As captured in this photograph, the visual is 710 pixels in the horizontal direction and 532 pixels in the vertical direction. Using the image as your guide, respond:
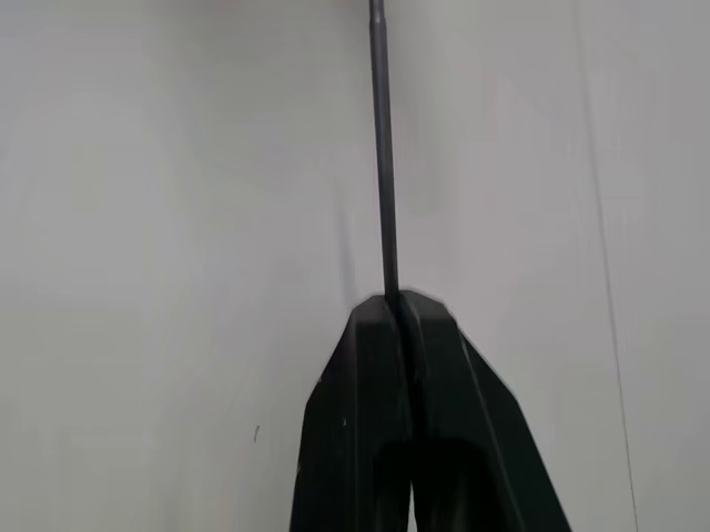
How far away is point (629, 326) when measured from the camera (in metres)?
0.252

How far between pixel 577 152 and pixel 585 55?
2.45 inches

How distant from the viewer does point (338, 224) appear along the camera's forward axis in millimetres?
178

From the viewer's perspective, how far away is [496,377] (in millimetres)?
68

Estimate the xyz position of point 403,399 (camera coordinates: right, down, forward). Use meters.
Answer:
(0.007, 0.019, 0.064)

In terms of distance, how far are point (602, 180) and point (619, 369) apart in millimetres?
109

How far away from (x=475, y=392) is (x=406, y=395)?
0.010 m

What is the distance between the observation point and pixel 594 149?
0.253 metres

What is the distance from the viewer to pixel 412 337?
75 mm

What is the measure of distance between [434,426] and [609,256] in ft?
0.771

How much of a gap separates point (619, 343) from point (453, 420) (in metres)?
0.234

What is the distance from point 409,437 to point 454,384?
1.1cm

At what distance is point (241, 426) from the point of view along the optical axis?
14.5 centimetres

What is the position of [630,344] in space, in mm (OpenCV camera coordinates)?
(159, 43, 252)

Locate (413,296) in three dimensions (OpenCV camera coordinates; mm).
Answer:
(11, 5, 84)

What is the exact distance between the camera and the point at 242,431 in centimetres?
14.5

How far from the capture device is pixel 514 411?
0.064 m

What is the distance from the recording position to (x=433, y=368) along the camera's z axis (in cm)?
6.7
